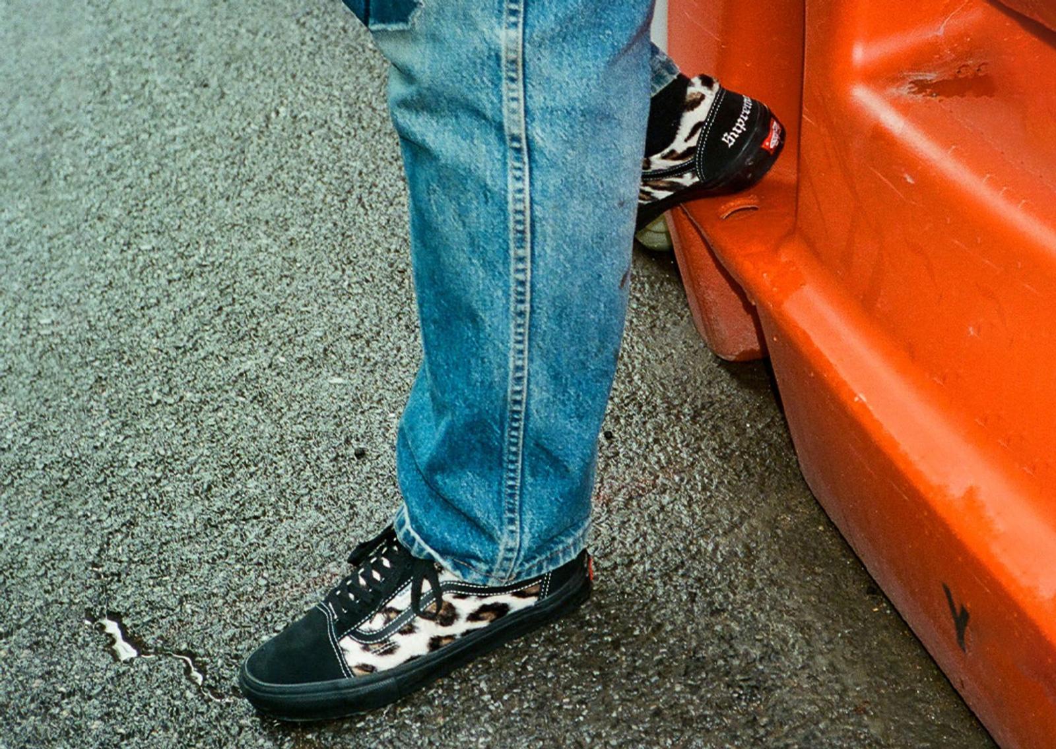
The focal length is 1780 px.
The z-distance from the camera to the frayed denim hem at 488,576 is 134 centimeters.
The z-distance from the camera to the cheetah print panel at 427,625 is 137 centimeters.
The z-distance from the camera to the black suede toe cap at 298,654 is 137 centimeters.
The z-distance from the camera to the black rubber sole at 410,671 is 137 centimeters.
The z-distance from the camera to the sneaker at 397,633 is 137 centimeters.
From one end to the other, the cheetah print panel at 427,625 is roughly 17 centimeters.
